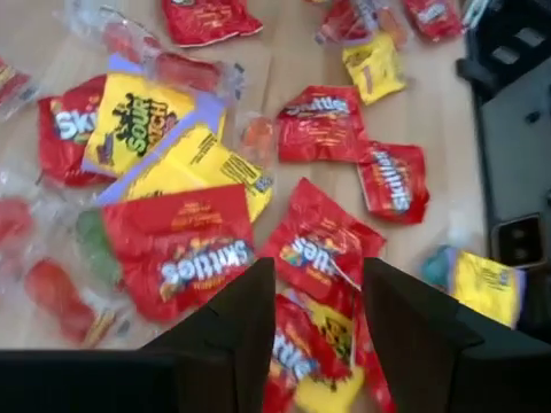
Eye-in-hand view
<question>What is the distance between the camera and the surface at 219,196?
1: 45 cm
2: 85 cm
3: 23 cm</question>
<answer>3</answer>
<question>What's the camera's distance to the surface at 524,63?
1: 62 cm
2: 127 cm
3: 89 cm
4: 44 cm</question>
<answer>1</answer>
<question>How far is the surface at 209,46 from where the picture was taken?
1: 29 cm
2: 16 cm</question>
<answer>1</answer>
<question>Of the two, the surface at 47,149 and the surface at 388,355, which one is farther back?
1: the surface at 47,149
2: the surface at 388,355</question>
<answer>1</answer>
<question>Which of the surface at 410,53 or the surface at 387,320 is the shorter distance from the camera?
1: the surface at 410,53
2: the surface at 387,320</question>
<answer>2</answer>
